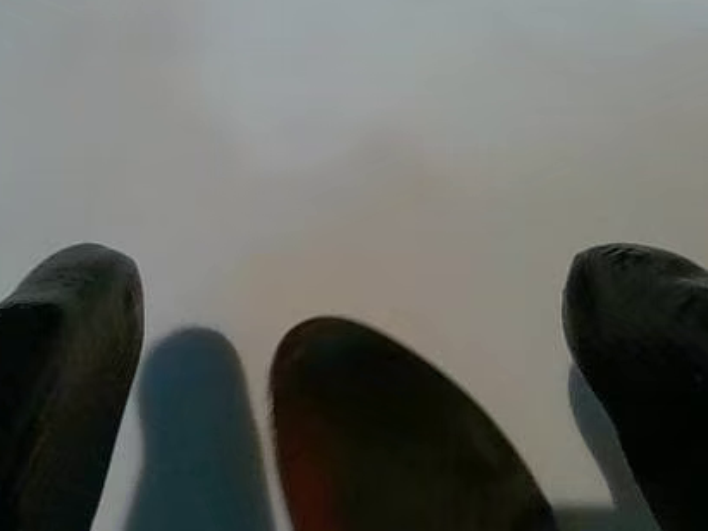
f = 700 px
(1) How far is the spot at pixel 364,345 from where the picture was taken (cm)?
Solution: About 12.2 centimetres.
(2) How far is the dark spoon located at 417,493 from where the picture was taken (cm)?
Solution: About 10.6 centimetres.
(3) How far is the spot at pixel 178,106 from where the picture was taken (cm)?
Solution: About 15.6 centimetres.
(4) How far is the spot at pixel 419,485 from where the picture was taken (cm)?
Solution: About 10.7 centimetres.
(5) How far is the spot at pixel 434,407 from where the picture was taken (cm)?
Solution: About 11.6 centimetres.
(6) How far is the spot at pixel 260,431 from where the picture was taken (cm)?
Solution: About 12.2 centimetres.
